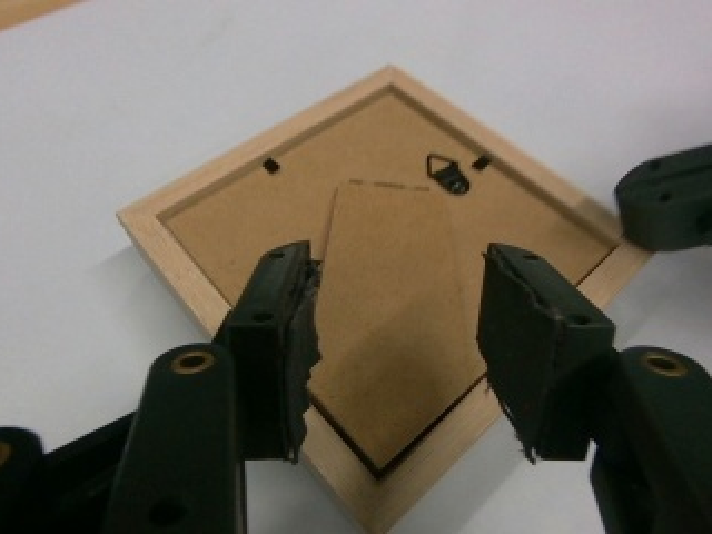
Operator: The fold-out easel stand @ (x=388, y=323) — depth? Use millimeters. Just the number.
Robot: 129
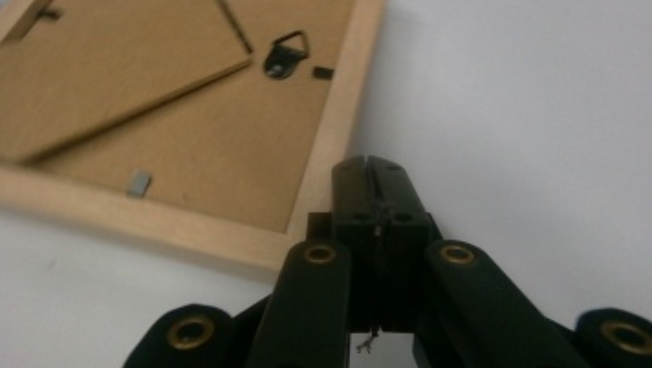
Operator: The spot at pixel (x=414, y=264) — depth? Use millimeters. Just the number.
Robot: 74
